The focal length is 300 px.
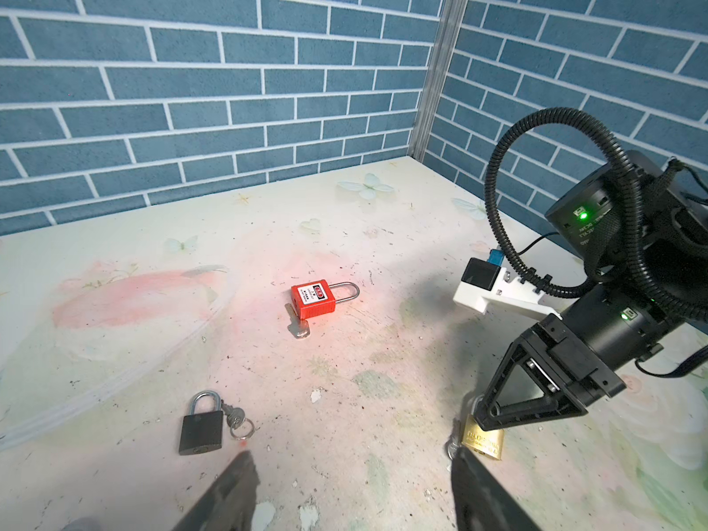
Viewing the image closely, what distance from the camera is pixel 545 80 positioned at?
1.919ft

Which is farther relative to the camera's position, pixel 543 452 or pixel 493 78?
pixel 493 78

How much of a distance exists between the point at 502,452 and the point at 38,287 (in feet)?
1.750

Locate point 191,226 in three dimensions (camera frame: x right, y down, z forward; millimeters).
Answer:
(-250, -54, 460)

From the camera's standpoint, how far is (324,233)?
19.43 inches

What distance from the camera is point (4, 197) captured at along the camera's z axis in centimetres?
40.0

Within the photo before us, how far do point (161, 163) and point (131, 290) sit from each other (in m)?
0.232

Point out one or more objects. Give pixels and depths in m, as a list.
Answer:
- black padlock (200, 427): 0.242 m

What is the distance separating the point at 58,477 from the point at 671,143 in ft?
2.703

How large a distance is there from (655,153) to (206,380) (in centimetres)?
70.8

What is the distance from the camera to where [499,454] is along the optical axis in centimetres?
27.0

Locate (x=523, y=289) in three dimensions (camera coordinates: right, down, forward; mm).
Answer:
(163, 23, 287)

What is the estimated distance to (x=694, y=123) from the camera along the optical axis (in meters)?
0.454

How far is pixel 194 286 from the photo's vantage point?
14.64 inches

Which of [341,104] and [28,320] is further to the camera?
[341,104]

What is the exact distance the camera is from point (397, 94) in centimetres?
71.6

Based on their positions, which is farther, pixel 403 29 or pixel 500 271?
pixel 403 29

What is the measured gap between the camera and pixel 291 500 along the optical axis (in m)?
0.223
